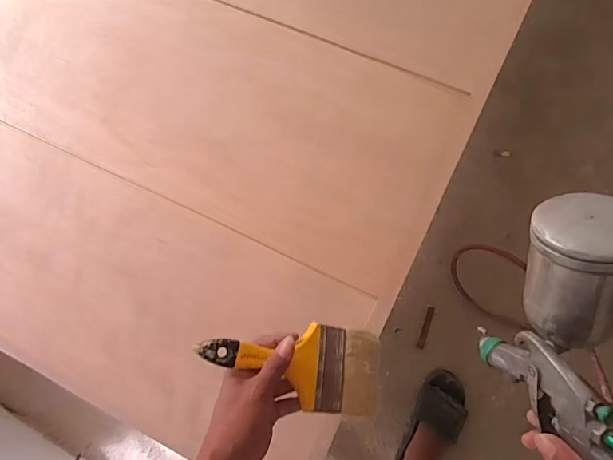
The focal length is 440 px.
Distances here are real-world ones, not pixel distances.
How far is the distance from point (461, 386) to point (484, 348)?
0.849 meters

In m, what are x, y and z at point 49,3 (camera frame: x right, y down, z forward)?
(-0.408, -0.359, 0.703)

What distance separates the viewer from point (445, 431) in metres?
1.141

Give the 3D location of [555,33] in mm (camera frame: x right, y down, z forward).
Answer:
(656, -516, 1169)

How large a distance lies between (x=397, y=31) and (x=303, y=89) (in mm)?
151

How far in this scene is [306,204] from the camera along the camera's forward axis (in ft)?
2.065

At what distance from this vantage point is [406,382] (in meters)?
1.186

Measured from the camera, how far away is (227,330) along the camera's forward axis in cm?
63.1

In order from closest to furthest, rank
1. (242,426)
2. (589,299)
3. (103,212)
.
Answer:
(589,299) < (242,426) < (103,212)

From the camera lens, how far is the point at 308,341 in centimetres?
51.5

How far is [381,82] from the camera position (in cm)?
61.6

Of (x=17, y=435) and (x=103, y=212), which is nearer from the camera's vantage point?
(x=103, y=212)

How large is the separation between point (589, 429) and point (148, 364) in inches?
20.12

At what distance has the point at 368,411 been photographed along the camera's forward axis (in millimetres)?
526

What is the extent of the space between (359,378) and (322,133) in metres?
0.331

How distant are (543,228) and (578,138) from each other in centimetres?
105.4

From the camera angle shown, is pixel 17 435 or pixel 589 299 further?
pixel 17 435

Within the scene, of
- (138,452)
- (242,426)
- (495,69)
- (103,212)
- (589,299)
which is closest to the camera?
(589,299)

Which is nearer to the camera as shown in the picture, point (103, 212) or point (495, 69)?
point (495, 69)

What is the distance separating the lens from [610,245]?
11.78 inches

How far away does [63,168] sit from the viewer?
67.1 cm

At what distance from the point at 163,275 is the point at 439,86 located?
1.518 feet

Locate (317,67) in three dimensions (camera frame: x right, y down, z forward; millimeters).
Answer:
(15, -232, 634)
